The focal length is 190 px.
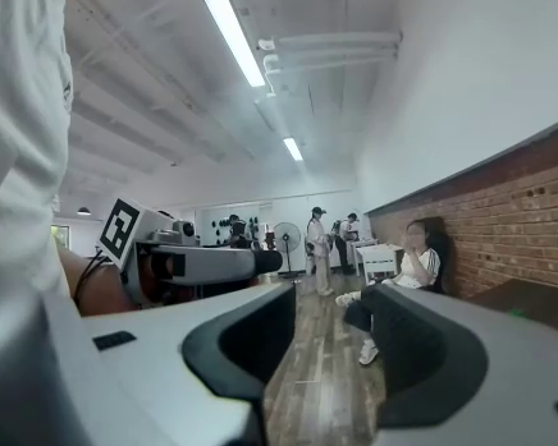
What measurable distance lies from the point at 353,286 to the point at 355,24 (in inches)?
157.36

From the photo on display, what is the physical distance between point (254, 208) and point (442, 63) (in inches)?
204.14

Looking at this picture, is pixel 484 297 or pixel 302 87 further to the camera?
pixel 302 87

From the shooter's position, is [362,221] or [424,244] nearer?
[424,244]

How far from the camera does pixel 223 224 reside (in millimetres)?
5768

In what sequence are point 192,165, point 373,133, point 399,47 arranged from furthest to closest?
point 192,165
point 373,133
point 399,47

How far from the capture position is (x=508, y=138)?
1.270 feet

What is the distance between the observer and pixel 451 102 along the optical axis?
0.70 m

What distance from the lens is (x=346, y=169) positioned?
485.8 cm

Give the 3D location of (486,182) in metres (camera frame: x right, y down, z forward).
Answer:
(1.190, -0.197, 0.687)

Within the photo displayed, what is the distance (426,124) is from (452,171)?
46.5cm

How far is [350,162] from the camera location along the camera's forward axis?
481.2cm

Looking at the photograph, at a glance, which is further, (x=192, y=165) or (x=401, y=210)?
(x=192, y=165)

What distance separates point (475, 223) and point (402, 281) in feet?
2.43

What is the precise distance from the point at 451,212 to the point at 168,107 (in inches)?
172.95

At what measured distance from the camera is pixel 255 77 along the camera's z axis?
179.8cm

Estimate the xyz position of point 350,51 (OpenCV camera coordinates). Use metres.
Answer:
(0.561, -1.561, 1.251)

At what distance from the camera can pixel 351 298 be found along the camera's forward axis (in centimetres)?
156.9

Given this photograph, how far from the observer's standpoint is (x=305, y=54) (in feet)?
4.45

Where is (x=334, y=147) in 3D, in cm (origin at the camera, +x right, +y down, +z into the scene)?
(131.7, -185.4, 433.0)

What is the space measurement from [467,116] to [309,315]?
9.589 ft

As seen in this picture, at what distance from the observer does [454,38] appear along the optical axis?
455 mm

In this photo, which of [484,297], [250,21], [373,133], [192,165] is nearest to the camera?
[484,297]
